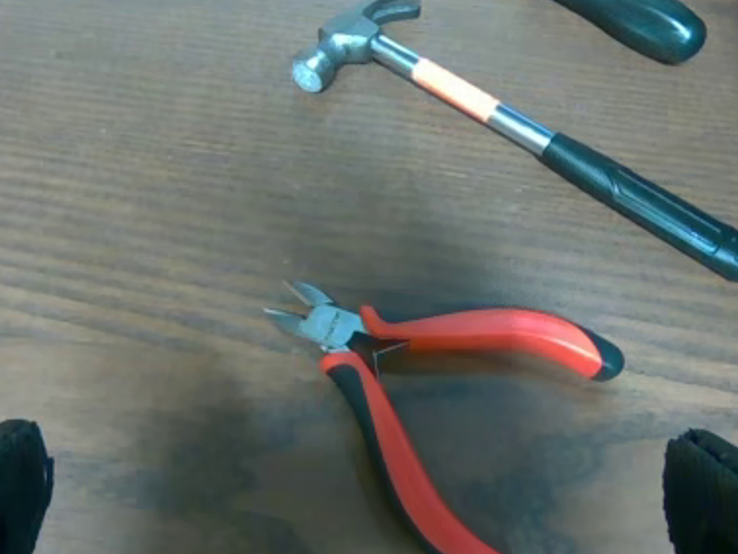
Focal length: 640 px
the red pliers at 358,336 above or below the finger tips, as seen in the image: above
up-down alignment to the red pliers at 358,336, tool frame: 40 millimeters down
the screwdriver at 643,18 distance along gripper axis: 200 millimeters
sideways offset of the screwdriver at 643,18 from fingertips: 115 millimeters to the right
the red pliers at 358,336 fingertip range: 98 millimeters
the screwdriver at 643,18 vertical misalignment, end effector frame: 39 millimeters up
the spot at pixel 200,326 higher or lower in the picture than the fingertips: higher
